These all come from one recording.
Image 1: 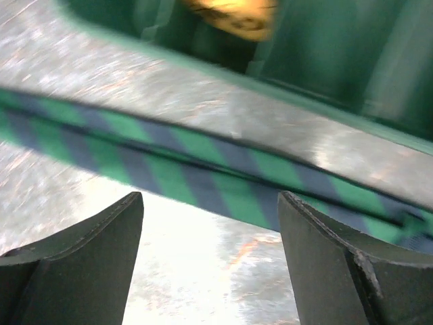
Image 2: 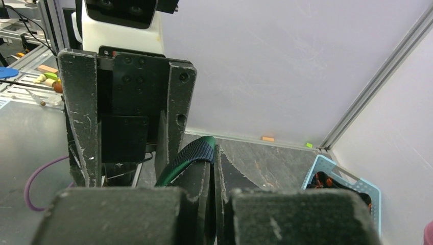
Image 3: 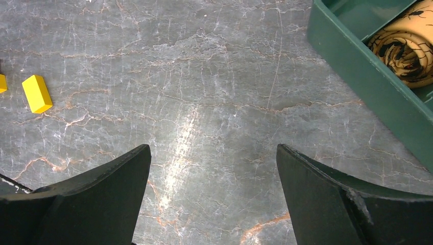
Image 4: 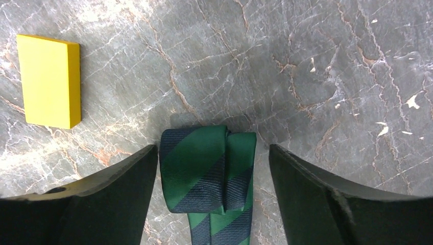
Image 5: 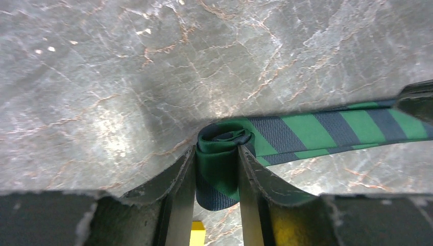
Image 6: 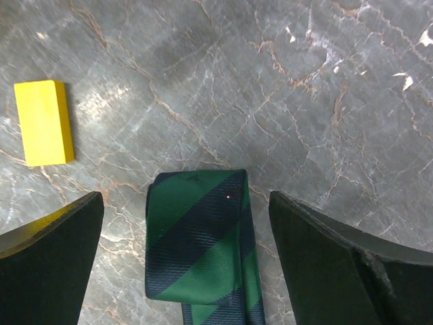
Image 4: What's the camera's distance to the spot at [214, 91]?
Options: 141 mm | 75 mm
141 mm
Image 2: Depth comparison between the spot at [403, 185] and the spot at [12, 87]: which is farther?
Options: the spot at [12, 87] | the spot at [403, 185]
the spot at [12, 87]
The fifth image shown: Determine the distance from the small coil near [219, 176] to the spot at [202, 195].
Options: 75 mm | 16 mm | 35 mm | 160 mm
16 mm
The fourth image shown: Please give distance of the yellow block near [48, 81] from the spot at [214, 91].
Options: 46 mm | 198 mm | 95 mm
95 mm
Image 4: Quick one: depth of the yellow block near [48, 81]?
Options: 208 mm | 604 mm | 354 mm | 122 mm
122 mm
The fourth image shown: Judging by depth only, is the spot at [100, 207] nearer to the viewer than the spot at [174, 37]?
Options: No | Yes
Yes
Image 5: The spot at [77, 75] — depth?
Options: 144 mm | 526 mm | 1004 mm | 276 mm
144 mm
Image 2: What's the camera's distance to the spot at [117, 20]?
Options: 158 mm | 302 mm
158 mm
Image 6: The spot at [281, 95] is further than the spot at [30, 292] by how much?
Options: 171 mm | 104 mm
104 mm
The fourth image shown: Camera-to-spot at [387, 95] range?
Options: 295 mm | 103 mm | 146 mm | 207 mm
146 mm
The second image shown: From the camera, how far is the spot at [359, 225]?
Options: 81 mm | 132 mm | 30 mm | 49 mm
30 mm
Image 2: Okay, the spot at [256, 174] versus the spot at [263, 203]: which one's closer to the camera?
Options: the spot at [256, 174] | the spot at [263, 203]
the spot at [263, 203]
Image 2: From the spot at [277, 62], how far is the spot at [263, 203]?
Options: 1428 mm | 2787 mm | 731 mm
731 mm
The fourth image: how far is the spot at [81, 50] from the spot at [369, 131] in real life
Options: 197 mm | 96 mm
197 mm
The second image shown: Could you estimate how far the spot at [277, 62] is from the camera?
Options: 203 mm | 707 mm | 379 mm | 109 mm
707 mm
